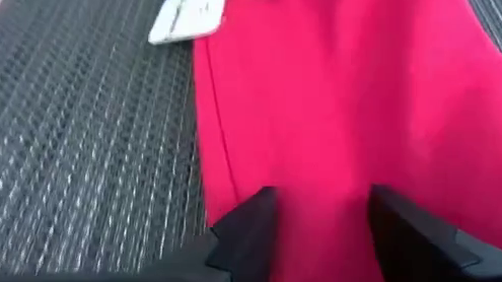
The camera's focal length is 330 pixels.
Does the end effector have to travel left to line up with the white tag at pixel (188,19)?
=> yes
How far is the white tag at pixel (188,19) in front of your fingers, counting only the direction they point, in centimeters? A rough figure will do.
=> around 8 centimeters
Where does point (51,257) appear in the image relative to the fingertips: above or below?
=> below
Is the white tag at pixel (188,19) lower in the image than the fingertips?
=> no
